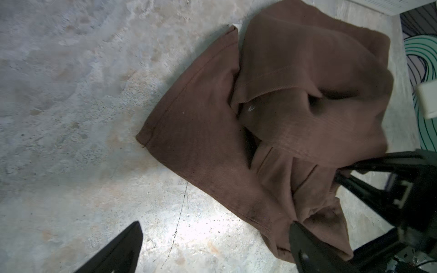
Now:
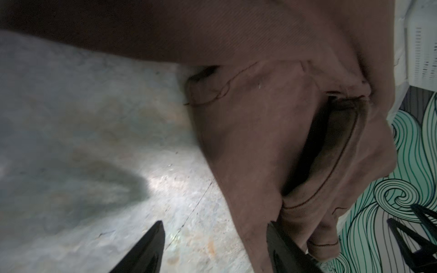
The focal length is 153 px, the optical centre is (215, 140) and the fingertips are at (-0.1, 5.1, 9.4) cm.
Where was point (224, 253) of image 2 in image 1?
[231, 251]
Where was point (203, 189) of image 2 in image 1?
[180, 201]
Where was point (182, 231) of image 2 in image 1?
[177, 236]
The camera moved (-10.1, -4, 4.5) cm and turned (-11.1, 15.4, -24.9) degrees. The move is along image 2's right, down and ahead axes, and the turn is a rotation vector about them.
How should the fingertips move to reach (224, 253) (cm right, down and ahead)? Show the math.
Match in image 1: (231, 251)
Lens distortion: small
Corrected for the turn = (231, 251) rotated by (11.1, -15.4, 24.9) degrees = (152, 204)
Parallax in x = 152 - 224 = -72 px
Pixels from centre = 152 - 215 = -63 px
Depth = (focal length · move right - pixels from centre · move ahead) / parallax = (153 · (-10.1) - (-63) · 4.5) / (-72) = (-1545.3 - (-283.5)) / (-72) = -1261.8 / (-72) = 17.5 cm
Right of the camera ≈ 1.1 cm
Down from the camera ≈ 12.0 cm
Offset = (right, down, depth) - fingertips = (1.1, 12.0, 17.5) - (-0.1, 5.1, 9.4) = (1.2, 6.9, 8.1) cm
Would closing now pinch that exact spot? no
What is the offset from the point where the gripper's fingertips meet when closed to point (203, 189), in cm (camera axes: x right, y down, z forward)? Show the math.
Match in image 1: (180, 201)
Lens distortion: small
Corrected for the turn = (180, 201) rotated by (11.1, -15.4, 24.9) degrees = (118, 144)
Parallax in x = 118 - 203 = -85 px
Pixels from centre = 118 - 215 = -97 px
Depth = (focal length · move right - pixels from centre · move ahead) / parallax = (153 · (-10.1) - (-97) · 4.5) / (-85) = (-1545.3 - (-436.5)) / (-85) = -1108.8 / (-85) = 13.0 cm
Right of the camera ≈ -1.0 cm
Down from the camera ≈ 3.9 cm
Offset = (right, down, depth) - fingertips = (-1.0, 3.9, 13.0) - (-0.1, 5.1, 9.4) = (-0.9, -1.2, 3.6) cm
Would closing now pinch that exact spot? no
